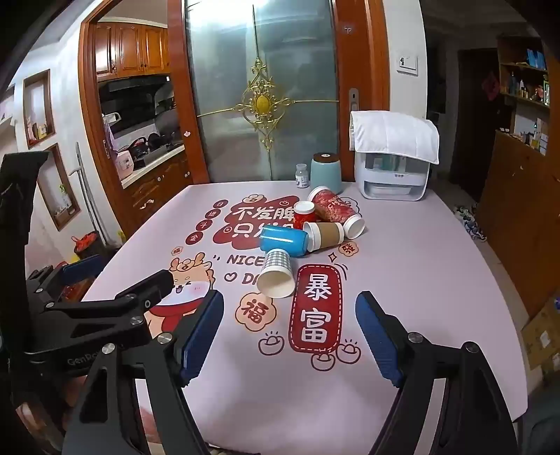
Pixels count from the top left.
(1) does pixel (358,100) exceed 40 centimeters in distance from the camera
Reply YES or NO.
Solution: YES
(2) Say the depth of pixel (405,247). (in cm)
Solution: 50.3 centimeters or so.
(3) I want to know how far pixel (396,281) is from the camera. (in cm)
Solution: Approximately 42.3 centimeters.
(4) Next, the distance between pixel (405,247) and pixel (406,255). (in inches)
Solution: About 1.2 inches.
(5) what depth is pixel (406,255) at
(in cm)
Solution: About 48.2 centimeters.
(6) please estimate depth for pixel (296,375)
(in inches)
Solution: 11.6 inches or so.
